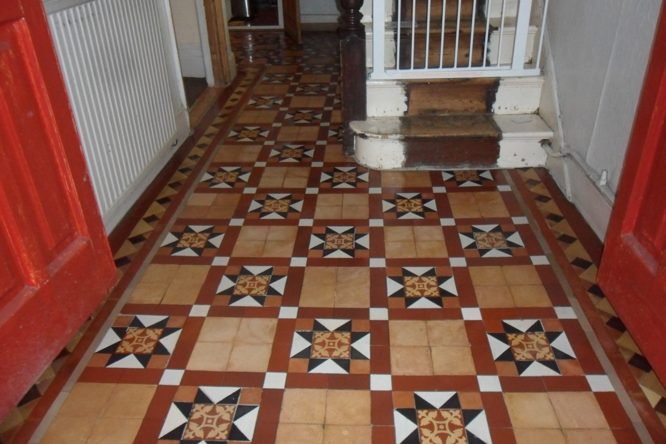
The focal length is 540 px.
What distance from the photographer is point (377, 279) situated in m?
2.30

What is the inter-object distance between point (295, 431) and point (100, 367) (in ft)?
2.49

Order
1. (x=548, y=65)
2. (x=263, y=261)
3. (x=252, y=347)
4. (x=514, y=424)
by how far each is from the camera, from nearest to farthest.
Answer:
1. (x=514, y=424)
2. (x=252, y=347)
3. (x=263, y=261)
4. (x=548, y=65)

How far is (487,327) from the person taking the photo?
2.03 meters

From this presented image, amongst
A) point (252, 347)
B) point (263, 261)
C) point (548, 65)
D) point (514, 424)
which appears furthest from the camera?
point (548, 65)

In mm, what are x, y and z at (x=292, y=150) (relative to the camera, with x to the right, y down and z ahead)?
(-259, -457, 3486)

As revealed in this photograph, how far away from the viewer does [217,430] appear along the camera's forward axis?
1.68 m

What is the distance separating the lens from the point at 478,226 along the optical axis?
2.63 m

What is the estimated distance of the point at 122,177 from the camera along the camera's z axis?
2.65 meters

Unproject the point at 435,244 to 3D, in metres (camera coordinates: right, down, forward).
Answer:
(0.48, 0.10, 2.52)

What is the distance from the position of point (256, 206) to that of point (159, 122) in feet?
2.71

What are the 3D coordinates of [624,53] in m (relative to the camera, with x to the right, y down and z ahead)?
(1.21, -0.70, 2.26)

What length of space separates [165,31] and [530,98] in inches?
88.5

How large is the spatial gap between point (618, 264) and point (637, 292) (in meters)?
0.16

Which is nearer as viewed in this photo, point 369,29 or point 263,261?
point 263,261

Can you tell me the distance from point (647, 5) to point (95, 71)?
2274 mm

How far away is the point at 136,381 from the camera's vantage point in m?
1.86

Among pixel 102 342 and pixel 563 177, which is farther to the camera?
pixel 563 177

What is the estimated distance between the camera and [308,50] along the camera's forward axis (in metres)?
5.70

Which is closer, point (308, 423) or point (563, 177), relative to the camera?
point (308, 423)

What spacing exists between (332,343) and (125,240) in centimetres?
122

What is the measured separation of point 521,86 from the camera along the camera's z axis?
3.16 meters

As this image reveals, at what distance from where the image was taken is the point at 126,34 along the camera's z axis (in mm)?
2707
